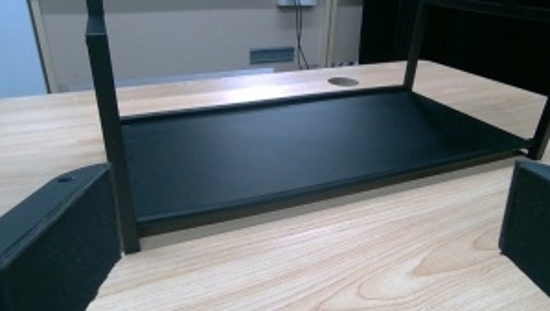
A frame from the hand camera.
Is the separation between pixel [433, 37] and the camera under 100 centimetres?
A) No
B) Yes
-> A)
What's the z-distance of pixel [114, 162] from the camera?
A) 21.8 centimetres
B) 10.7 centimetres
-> A)
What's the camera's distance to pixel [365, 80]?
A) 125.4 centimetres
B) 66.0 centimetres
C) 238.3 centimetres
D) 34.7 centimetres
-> B)
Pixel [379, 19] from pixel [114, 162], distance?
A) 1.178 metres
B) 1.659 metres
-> B)
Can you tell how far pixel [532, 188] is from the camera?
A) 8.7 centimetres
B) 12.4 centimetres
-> A)
